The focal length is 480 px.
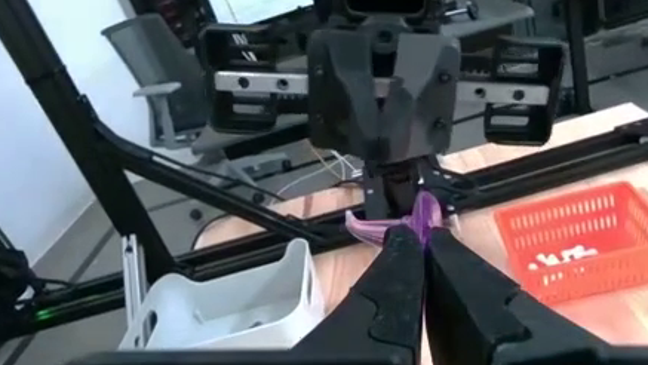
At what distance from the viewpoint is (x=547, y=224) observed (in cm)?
51.9

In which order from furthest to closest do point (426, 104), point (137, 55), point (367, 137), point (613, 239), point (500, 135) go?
1. point (137, 55)
2. point (613, 239)
3. point (500, 135)
4. point (426, 104)
5. point (367, 137)

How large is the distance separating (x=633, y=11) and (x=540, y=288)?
3553 mm

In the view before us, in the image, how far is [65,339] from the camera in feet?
7.486

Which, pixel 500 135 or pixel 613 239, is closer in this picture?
pixel 500 135

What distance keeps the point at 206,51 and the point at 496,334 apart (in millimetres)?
227

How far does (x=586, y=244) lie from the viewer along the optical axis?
0.511m

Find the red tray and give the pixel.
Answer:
(583, 239)

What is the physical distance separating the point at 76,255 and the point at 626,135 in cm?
307.3

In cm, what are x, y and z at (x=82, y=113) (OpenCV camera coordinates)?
(-28.3, -8.2, 59.9)

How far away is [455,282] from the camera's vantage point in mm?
75

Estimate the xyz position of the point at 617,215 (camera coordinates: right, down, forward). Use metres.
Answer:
(0.329, 0.038, 0.502)

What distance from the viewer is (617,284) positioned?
0.438 metres

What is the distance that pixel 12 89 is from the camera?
9.387 feet

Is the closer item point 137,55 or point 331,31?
point 331,31

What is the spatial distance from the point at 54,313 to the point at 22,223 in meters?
2.409

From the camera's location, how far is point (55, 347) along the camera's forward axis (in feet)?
7.377

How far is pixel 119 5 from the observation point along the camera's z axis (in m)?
3.478
